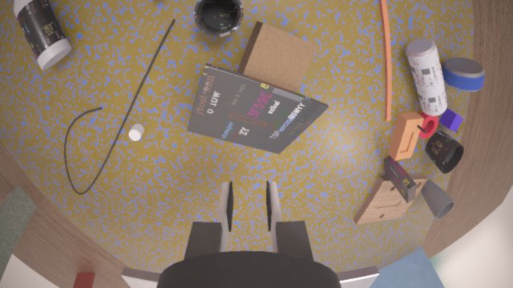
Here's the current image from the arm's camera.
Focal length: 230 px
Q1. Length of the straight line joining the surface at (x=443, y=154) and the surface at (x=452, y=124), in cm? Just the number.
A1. 6.5

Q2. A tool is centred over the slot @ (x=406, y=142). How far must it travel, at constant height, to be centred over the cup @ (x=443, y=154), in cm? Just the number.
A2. 14.0

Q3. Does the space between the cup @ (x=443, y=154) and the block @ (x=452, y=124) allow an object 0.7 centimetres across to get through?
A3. yep

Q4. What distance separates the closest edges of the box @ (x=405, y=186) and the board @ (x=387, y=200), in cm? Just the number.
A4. 0.7

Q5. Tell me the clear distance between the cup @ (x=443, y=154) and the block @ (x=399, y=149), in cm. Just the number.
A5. 6.9

